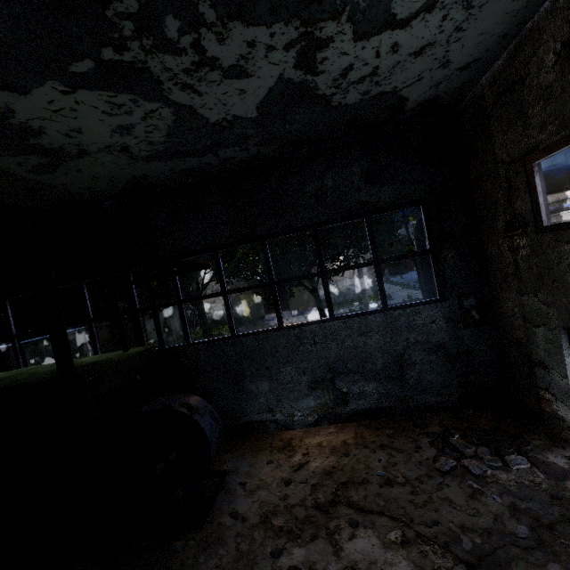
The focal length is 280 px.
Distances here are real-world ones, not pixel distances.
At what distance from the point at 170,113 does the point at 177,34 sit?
1.50m

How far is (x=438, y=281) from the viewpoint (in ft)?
22.2

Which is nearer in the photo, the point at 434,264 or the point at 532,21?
the point at 532,21

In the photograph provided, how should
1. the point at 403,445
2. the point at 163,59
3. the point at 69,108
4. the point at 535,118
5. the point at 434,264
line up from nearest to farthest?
the point at 163,59 < the point at 69,108 < the point at 535,118 < the point at 403,445 < the point at 434,264

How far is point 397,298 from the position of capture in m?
26.1

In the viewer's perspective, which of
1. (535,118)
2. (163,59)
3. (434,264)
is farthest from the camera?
(434,264)

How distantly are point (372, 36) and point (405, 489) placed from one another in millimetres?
6974

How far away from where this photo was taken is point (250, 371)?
24.5ft

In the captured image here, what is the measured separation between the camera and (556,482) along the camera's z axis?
14.4 ft

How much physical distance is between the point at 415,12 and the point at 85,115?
4792 mm

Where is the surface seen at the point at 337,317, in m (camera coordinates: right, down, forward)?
(1.33, 0.81, 7.13)

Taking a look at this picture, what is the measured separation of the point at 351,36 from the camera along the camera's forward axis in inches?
150

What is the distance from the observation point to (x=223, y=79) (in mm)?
4113

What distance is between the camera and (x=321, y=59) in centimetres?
411

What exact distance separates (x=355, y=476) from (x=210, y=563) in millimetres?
2729

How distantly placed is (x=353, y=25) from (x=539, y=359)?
647 cm

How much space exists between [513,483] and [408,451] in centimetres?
167

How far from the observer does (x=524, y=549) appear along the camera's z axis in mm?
3570

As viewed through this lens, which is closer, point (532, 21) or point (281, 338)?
point (532, 21)

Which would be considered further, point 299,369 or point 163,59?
point 299,369

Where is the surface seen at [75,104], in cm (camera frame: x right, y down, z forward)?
(-295, -254, 401)

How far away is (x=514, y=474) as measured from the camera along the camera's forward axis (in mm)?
4691

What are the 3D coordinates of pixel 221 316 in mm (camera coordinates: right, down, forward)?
(-6996, 3474, 31312)
